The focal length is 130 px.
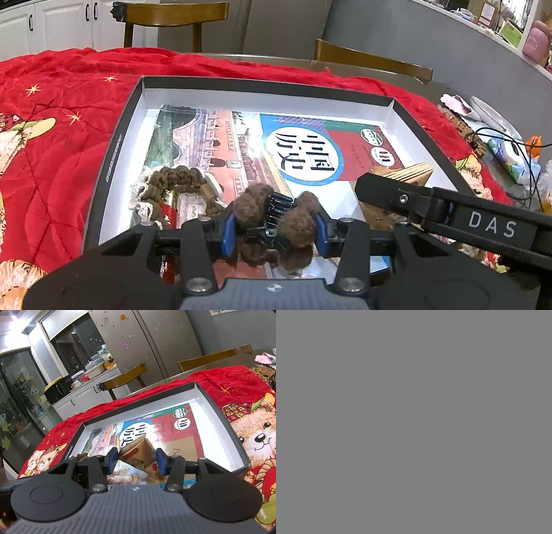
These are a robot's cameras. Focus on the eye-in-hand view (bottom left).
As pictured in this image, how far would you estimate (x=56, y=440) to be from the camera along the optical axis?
47.3 centimetres

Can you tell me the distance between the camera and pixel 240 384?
224 mm

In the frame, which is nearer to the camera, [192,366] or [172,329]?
[192,366]

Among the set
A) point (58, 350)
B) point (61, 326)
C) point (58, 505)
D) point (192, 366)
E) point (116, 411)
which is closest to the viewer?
point (58, 505)

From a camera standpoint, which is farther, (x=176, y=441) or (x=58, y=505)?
(x=176, y=441)

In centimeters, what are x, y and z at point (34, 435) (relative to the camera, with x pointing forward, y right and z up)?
(156.3, -162.8, -26.3)

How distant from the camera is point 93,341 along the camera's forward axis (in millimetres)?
1797

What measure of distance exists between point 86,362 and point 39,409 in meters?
1.272

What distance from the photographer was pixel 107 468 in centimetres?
9.2

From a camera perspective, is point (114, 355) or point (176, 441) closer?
point (176, 441)

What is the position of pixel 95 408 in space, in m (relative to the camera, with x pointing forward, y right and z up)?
(0.516, -0.170, 0.046)

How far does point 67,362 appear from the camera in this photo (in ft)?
6.482

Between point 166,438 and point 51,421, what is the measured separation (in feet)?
7.685

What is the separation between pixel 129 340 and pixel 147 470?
51.47 inches

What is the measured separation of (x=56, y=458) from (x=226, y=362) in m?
0.735

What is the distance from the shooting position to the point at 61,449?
38.7 cm

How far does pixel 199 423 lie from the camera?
204 millimetres

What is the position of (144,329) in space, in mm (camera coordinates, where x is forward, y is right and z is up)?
(1064, 77, 900)

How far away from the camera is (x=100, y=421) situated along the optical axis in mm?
343

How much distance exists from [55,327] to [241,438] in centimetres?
273.6

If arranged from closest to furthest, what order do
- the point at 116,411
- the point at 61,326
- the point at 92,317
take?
the point at 116,411 → the point at 92,317 → the point at 61,326

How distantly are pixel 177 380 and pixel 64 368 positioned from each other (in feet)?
7.599

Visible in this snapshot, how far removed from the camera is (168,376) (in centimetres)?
131.7
